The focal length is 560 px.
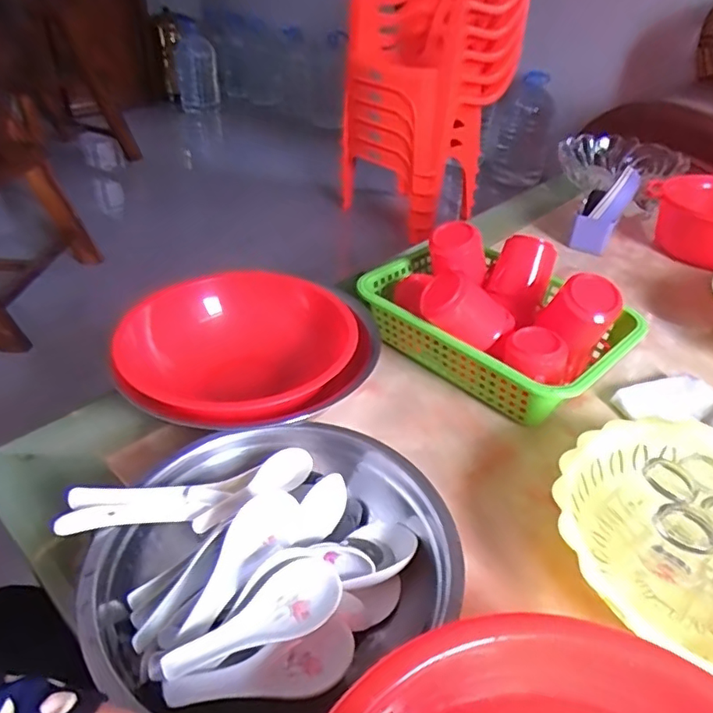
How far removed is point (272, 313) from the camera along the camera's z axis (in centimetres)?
68.5

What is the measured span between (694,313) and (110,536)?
823 millimetres

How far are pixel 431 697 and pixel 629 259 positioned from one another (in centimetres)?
83.2

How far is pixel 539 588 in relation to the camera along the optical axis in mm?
464

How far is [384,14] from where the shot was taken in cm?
203.1

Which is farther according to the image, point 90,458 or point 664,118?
point 664,118

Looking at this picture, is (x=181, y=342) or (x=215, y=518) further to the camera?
(x=181, y=342)

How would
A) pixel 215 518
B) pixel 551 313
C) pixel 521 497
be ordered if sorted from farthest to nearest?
pixel 551 313 > pixel 521 497 > pixel 215 518

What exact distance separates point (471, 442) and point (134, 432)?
361mm

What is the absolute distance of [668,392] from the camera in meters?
0.65

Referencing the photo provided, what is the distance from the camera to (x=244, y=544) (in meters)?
0.42

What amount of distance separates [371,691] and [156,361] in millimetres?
428

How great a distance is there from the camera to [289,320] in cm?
68.9

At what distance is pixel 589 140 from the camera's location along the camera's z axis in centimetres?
119.2

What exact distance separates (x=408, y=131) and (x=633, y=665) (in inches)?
81.31

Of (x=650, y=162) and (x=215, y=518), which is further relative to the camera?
(x=650, y=162)

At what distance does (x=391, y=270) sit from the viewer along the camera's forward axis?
2.440ft

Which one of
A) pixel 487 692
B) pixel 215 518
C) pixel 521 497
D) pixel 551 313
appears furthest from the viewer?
pixel 551 313

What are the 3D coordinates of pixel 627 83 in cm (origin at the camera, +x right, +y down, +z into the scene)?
(114.7, -115.7, 237.8)

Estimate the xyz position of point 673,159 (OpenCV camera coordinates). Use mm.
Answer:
(621, -385, 1100)

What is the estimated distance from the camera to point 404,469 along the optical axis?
49.3 centimetres

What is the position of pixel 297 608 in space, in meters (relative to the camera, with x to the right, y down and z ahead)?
(-0.042, 0.180, 0.401)

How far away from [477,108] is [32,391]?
5.652 feet
